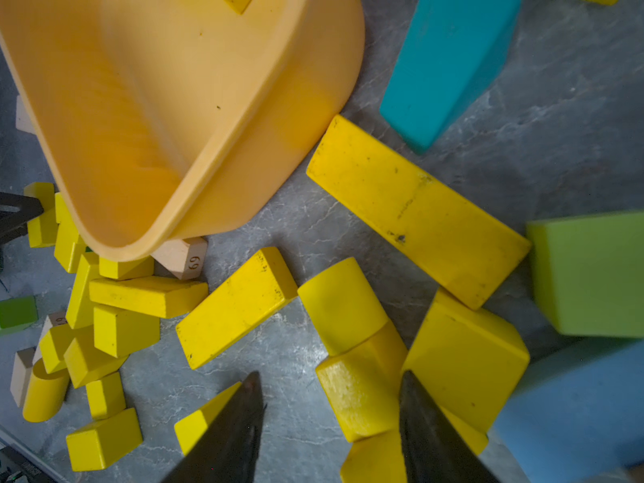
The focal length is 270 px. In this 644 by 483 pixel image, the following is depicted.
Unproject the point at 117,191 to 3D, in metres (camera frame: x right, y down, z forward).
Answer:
(-0.109, -0.025, 0.147)

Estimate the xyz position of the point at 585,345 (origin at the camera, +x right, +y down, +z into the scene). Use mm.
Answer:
(91, 33, 92)

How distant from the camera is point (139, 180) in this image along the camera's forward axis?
0.160 metres

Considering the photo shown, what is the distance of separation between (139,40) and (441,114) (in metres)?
0.226

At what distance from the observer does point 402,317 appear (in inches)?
4.96

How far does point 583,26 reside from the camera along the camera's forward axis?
91 mm

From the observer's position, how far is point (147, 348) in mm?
224

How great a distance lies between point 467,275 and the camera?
0.098 meters

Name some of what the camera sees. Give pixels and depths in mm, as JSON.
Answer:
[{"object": "yellow bar", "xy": [358, 397], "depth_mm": 106}, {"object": "yellow cylinder", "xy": [341, 305], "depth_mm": 111}]

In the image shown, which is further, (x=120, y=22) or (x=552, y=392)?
(x=120, y=22)

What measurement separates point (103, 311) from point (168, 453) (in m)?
0.117

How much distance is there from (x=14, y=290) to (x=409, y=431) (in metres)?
0.507

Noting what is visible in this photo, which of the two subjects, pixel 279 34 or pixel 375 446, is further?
pixel 375 446

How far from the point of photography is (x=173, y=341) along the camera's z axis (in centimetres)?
20.8

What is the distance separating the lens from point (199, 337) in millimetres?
169

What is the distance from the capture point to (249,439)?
3.40 inches

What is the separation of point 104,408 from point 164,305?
0.148m

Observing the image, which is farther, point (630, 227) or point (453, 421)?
point (453, 421)
